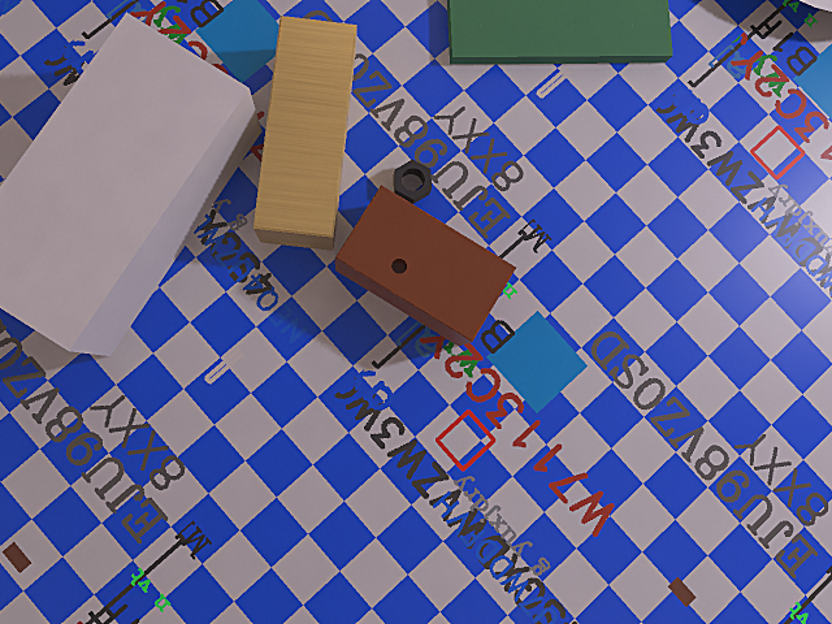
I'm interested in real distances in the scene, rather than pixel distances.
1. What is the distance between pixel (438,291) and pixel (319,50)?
About 113 mm
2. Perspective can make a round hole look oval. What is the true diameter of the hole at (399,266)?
About 6 mm
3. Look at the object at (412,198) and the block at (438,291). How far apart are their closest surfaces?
About 8 mm
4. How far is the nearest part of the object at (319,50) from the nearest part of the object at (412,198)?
About 23 mm
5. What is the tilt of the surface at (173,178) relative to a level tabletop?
About 0°
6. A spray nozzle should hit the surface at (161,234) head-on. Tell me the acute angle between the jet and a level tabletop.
About 0°
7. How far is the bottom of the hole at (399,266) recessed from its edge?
About 7 mm
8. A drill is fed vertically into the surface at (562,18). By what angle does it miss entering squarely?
About 0°
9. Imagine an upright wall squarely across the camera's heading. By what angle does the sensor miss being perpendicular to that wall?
About 9°
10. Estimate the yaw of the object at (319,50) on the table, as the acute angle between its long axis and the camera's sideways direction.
About 84°
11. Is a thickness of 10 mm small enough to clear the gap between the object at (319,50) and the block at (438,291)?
No
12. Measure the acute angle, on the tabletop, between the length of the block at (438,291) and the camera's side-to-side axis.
About 31°
